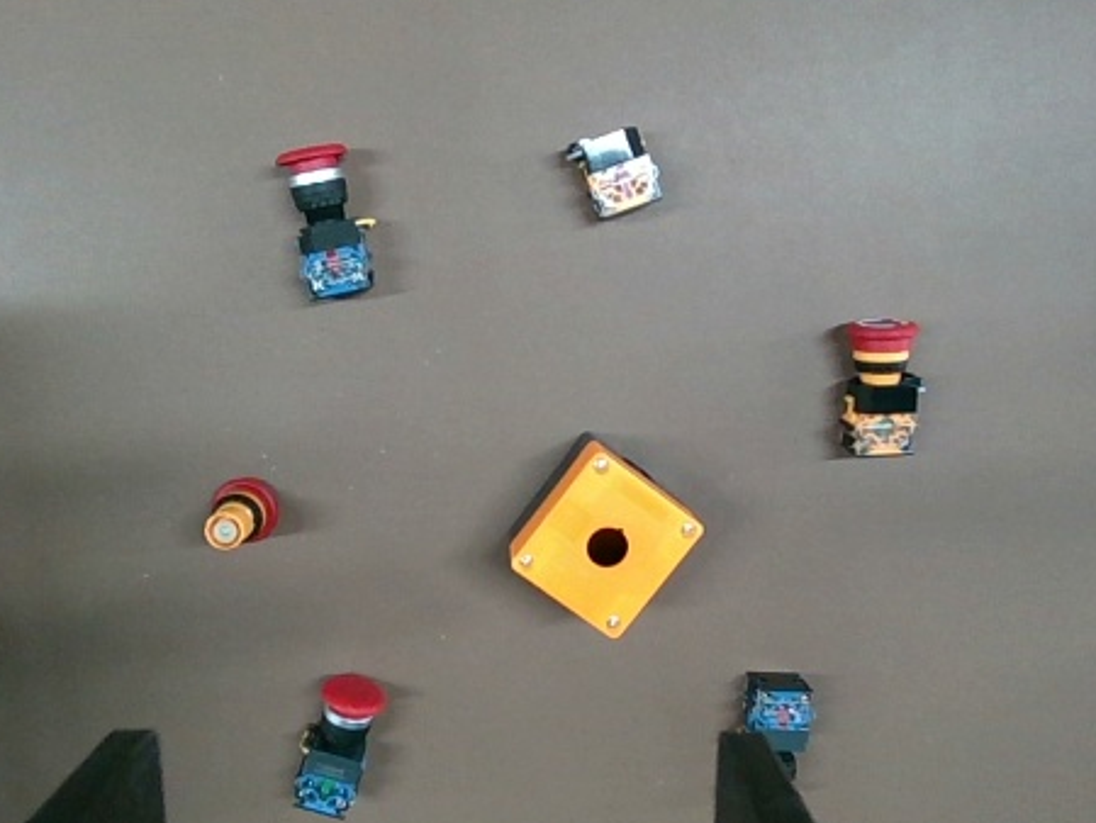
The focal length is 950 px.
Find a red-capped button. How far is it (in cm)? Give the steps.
Position in the image: (351, 697)
Endpoints: (322, 696), (386, 696)
Apparent size = 386 - 322 = 64 px
True size ~ 3.7 cm
Depth = focal length * true size / apparent size = 950 * 3.7 / 64 = 54.9 cm
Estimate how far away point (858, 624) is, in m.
0.568
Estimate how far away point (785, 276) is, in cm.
52.9
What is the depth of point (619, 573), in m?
0.490
